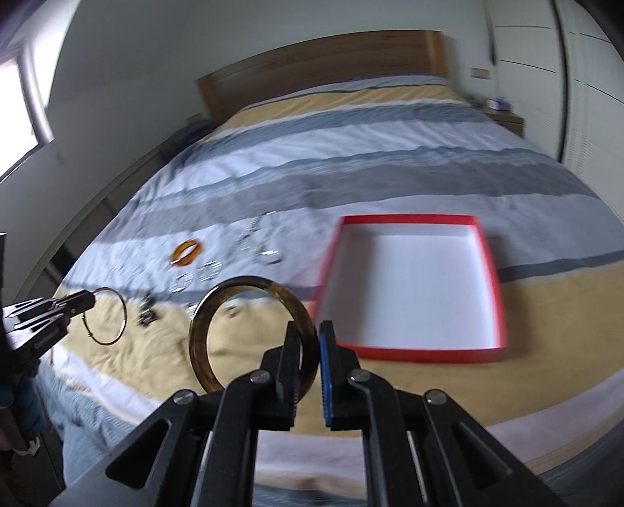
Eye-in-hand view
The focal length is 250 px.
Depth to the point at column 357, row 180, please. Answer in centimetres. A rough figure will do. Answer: 51 cm
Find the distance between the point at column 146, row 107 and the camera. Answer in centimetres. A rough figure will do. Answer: 144 cm
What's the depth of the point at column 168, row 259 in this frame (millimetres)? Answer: 470 mm
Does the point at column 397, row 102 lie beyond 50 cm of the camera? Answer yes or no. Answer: Yes
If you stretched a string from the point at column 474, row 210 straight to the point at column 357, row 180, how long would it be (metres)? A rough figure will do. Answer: 0.25 m
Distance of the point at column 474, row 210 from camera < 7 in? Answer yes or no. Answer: No
